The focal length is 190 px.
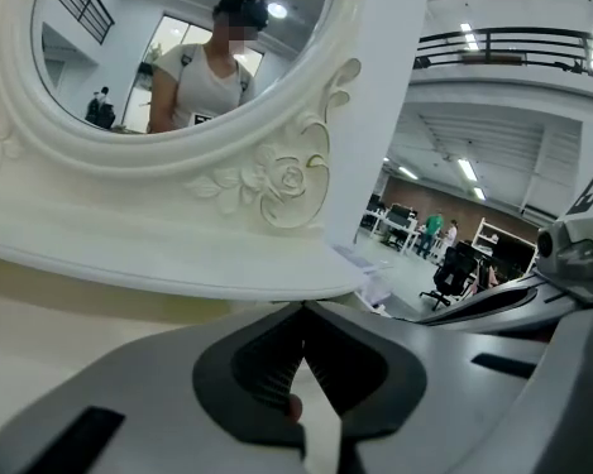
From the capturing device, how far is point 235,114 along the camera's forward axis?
0.640ft

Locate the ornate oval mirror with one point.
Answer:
(191,6)

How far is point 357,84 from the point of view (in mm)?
271

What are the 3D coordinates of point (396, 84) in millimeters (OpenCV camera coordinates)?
(239, -356, 331)

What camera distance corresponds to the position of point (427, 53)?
168.2cm

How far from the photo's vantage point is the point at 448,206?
3859 mm

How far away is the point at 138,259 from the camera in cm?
14.9

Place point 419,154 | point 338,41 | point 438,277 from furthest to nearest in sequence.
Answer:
point 419,154 > point 438,277 > point 338,41

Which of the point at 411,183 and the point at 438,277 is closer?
the point at 438,277

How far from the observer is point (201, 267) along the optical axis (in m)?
0.181

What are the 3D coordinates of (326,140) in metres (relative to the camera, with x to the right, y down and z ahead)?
(0.048, -0.152, 0.275)

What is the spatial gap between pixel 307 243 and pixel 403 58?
50.5 centimetres

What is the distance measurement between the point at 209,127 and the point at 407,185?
15.950ft

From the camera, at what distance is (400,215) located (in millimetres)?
3950

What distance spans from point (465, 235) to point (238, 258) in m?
5.246

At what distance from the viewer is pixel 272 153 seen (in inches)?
9.73

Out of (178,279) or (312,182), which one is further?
(312,182)

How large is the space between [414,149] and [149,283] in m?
4.527
